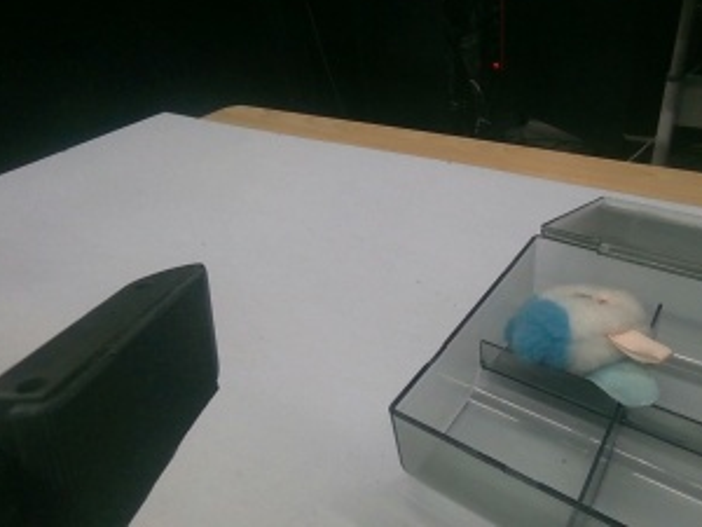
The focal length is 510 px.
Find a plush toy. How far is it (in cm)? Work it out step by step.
Pixel: (576, 329)
Edges: (524, 304), (657, 362)
Size in the image = sqrt((657 - 524)^2 + (362 - 304)^2) = 145 px
Real size ≈ 5.4 cm
Depth = focal length * real size / size in the image = 510 * 5.4 / 145 = 19.0 cm
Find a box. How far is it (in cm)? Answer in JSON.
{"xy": [515, 436], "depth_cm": 20.0}
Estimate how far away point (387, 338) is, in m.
0.258
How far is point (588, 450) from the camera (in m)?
0.192
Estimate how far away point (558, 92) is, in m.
1.992
